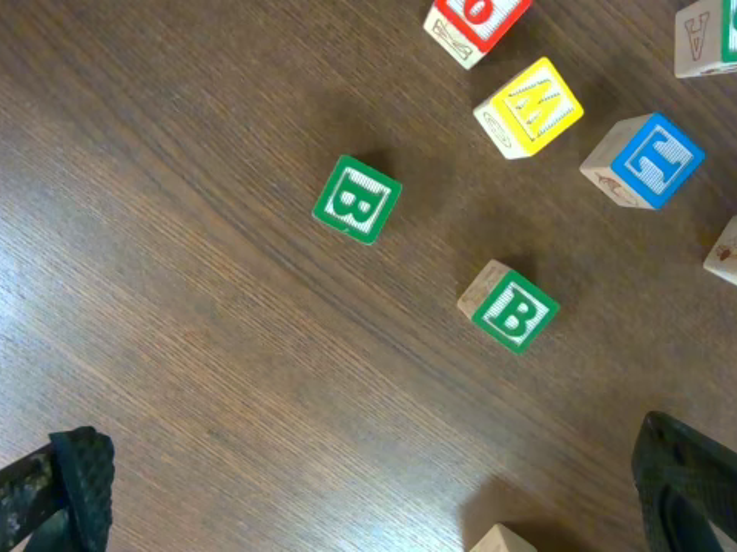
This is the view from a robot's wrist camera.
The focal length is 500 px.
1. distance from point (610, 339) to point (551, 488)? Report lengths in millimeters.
Around 89mm.
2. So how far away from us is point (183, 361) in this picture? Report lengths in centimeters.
About 25.9cm.
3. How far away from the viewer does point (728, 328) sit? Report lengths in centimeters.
26.3cm.
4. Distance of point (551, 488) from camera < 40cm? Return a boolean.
True
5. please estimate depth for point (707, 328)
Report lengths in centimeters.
Roughly 26.3cm from the viewpoint.
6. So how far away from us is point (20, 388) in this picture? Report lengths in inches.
Somewhere near 10.2in.
